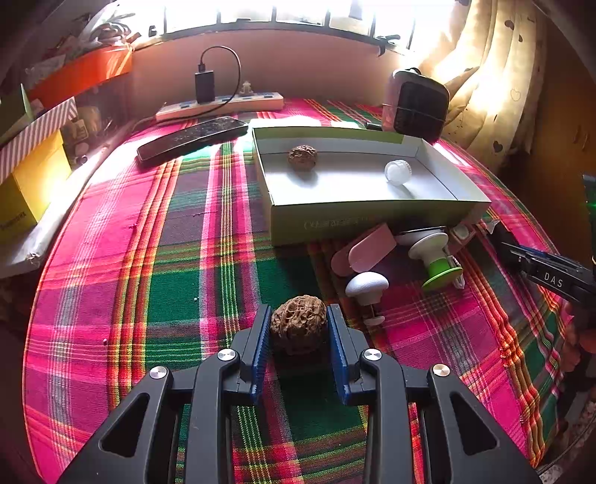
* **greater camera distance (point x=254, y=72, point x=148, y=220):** point x=254, y=72
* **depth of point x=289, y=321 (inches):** 4.1
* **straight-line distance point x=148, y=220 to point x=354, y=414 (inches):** 8.3
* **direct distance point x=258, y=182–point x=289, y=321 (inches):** 5.9
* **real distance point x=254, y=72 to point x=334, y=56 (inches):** 8.6
